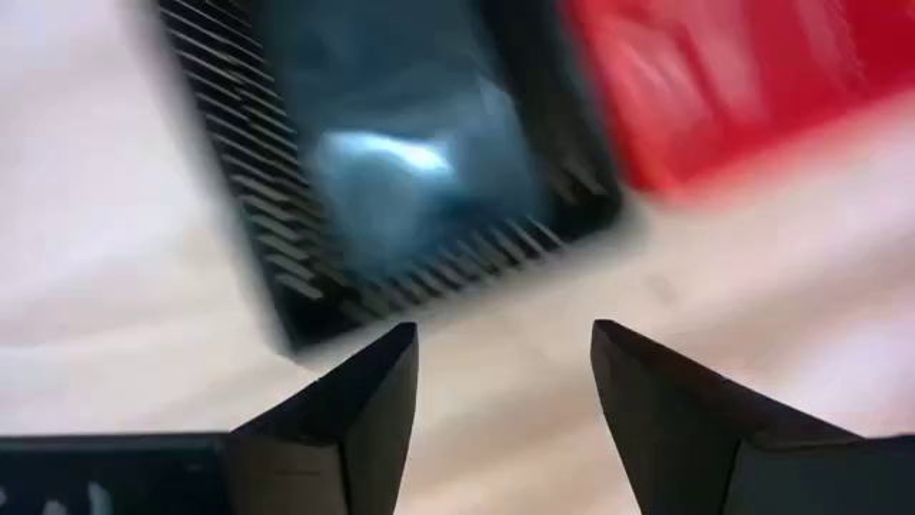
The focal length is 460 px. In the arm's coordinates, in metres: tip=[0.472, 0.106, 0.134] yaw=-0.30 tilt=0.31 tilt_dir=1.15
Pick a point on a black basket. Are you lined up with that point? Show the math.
Black basket: pixel (586, 192)
Where the gripper would land: (473, 290)
Gap right in the image ≈ 0.057 m
Gap up in the image ≈ 0.049 m
Image right, in the arm's axes = (cos(yaw), sin(yaw)) = (cos(-0.30), sin(-0.30)) = (0.955, -0.296)
Image up, in the arm's axes = (-sin(yaw), cos(yaw)) = (0.296, 0.955)
Move = gap right × image right + gap up × image up = 0.057 × (0.955, -0.296) + 0.049 × (0.296, 0.955) = (0.069, 0.030) m
Target = tip + move = (0.472, 0.106) + (0.069, 0.030) = (0.541, 0.136) m
Distance to move = √(0.069² + 0.030²) = 0.075 m
Lined up (within 0.02 m)? 0.075 ≥ 0.02, so no
